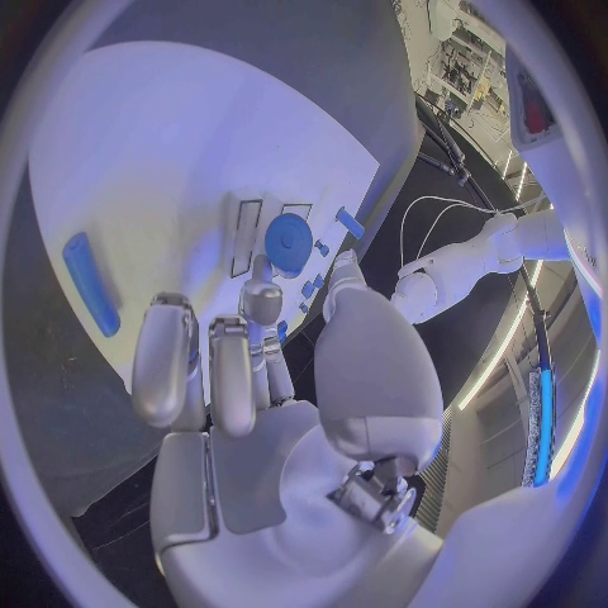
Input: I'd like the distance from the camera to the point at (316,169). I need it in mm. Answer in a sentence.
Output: It's 145 mm away.
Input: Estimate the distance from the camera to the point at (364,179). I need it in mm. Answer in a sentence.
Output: The camera is 236 mm from the point at (364,179).
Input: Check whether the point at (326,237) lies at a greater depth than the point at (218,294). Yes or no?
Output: yes
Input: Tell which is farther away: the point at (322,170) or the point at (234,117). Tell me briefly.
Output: The point at (322,170).
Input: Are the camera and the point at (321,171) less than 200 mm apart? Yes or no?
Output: yes
